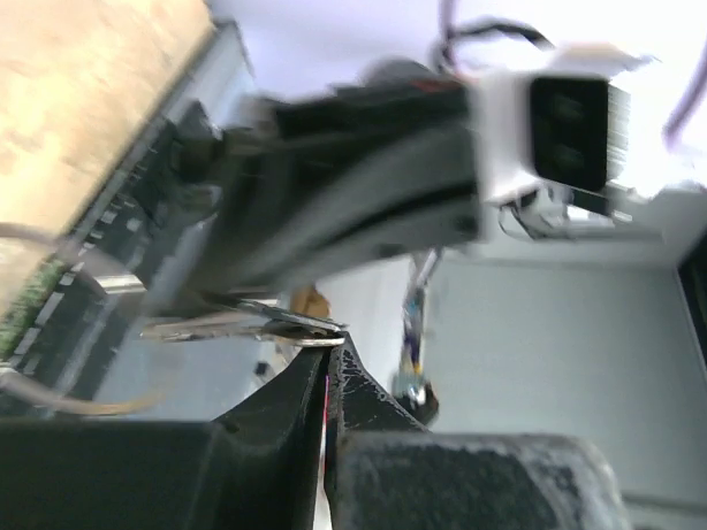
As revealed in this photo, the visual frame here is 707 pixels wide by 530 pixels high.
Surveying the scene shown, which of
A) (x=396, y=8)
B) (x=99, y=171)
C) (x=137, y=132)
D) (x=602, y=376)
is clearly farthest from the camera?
(x=602, y=376)

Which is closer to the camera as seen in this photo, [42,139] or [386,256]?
[386,256]

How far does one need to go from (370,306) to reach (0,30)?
266.4 centimetres

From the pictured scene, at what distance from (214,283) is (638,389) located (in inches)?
134.41

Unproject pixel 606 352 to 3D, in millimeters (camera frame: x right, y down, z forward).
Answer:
(1712, 592, 3001)

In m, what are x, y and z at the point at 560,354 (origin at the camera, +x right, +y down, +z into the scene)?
(1.406, 0.611, 3.026)

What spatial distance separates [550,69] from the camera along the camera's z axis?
15.6cm

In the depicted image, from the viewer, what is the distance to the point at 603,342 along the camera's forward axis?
9.972 feet

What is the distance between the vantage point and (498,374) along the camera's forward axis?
9.843 feet

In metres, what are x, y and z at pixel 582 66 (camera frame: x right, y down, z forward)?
(0.077, -0.067, 0.149)

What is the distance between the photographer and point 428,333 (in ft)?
10.468

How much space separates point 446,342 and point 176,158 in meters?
2.785

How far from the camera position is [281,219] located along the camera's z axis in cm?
16.0

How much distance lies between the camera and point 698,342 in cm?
297.6

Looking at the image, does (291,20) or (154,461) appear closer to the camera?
(154,461)

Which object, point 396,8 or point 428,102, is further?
point 396,8

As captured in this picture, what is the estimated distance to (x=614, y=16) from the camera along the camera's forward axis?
637mm

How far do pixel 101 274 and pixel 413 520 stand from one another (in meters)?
0.542

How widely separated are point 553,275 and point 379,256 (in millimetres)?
3512

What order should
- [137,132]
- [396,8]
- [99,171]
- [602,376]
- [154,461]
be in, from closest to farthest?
[154,461], [99,171], [137,132], [396,8], [602,376]

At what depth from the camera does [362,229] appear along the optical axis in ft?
0.547

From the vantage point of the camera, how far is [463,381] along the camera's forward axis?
3.001 m
